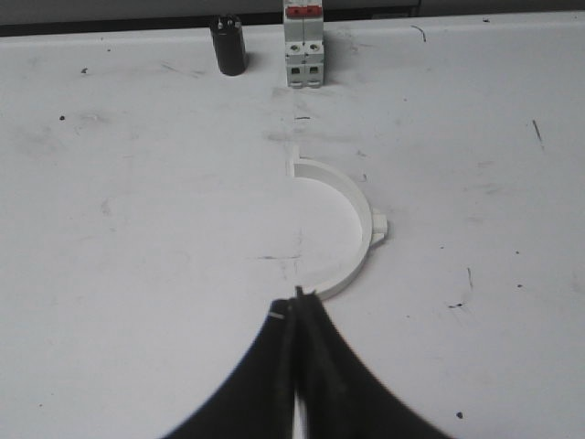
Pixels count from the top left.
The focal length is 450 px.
Operator: When you look at this picture and think about how far things are from the camera, which would you say is nearer, the surface at [519, 340] or the surface at [426, 122]? Use a full sentence.
Robot: Comparing the surface at [519, 340] and the surface at [426, 122], the smaller distance from the camera belongs to the surface at [519, 340].
Operator: When you look at this picture and think about how far things are from the camera, which would you say is nearer, the surface at [361, 196] or the surface at [344, 357]? Use a full sentence.
Robot: Comparing the surface at [361, 196] and the surface at [344, 357], the smaller distance from the camera belongs to the surface at [344, 357].
Operator: When you look at this picture and think about how far things are from the camera, which would you say is nearer, the surface at [413, 89] or the surface at [263, 262]? Use a full sentence.
Robot: Comparing the surface at [413, 89] and the surface at [263, 262], the smaller distance from the camera belongs to the surface at [263, 262].
